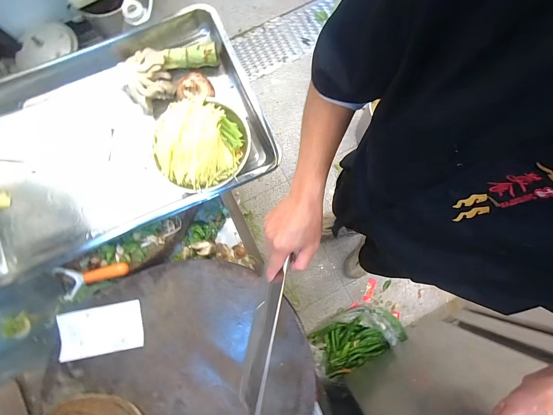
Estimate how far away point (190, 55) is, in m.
0.559
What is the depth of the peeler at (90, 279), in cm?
52.5
